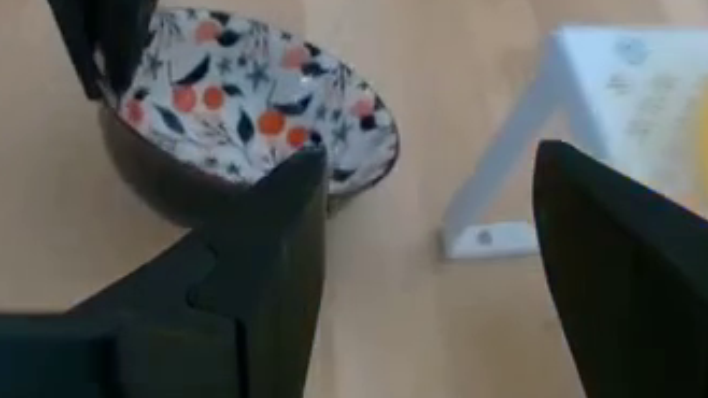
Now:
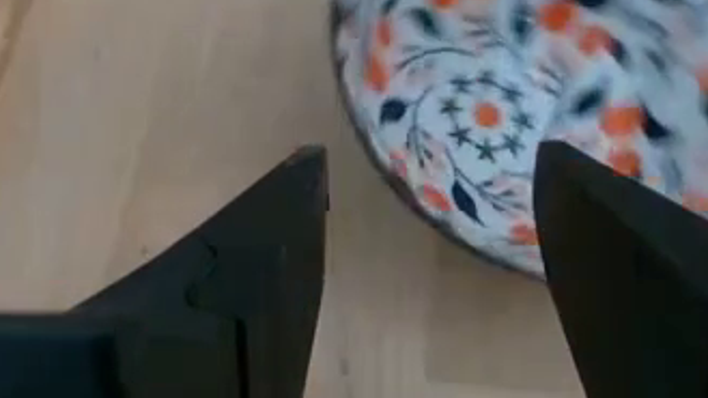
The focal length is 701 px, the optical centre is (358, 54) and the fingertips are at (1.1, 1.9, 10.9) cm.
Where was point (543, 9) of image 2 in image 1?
[259, 118]
